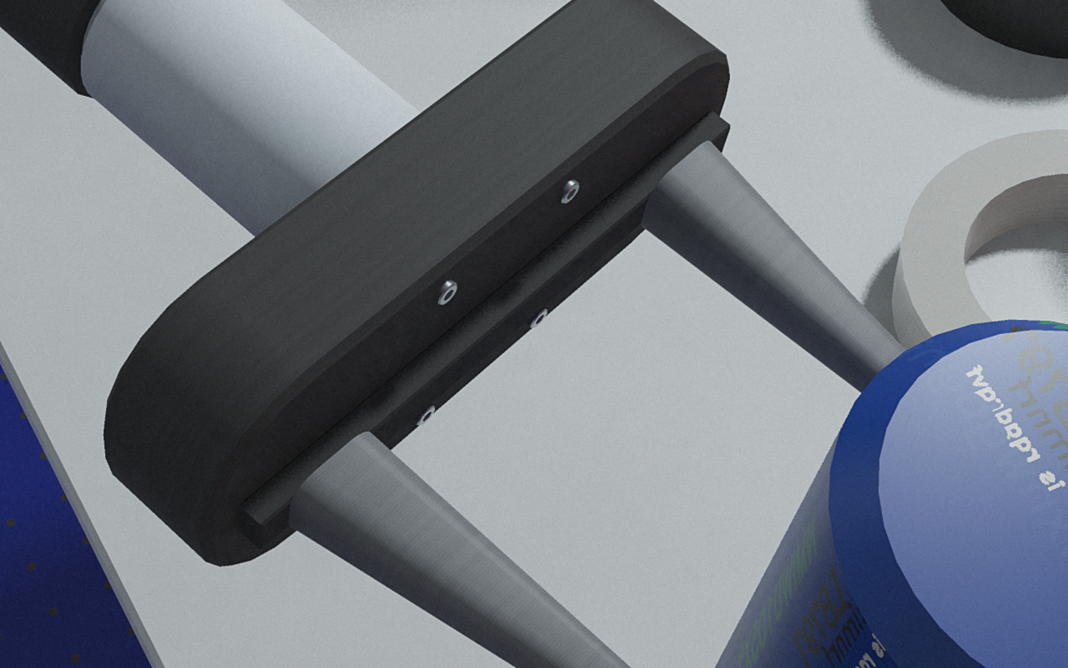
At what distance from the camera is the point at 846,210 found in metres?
0.638

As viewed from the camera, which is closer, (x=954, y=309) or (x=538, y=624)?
(x=538, y=624)

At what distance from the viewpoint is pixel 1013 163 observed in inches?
24.29

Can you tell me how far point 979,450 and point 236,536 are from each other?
13.5 centimetres

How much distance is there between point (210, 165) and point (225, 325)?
0.189ft

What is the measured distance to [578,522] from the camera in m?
0.570

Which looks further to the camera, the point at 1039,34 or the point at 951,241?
the point at 1039,34

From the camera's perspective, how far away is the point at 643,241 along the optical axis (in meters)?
0.632

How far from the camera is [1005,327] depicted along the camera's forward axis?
311 millimetres

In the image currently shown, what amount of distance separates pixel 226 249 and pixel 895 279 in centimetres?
21.6

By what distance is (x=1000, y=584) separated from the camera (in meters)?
0.282

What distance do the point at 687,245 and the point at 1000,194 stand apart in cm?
24.9

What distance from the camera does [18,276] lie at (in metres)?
0.630

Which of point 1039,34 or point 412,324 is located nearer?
point 412,324

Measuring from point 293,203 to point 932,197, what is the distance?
29.4 cm

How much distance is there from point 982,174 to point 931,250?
37 millimetres

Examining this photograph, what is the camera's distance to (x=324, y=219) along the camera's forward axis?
348 millimetres

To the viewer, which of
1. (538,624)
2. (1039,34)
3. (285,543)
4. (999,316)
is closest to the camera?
(538,624)

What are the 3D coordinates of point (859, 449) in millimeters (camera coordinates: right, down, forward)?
(49, 18, 295)

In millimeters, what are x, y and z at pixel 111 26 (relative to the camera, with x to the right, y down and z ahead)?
(-84, -61, 385)

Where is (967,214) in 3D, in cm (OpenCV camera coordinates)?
(13.5, -3.7, 60.5)

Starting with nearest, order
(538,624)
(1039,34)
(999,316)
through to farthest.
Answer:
(538,624), (999,316), (1039,34)

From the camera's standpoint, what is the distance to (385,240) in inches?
13.65
